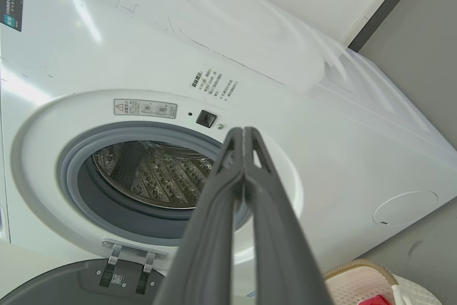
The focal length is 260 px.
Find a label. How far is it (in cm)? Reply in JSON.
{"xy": [126, 106], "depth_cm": 33.9}
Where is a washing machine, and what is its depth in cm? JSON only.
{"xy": [101, 54], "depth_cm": 27.5}
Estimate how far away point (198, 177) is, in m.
0.855
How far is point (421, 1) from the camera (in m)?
0.718
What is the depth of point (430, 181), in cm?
41.3
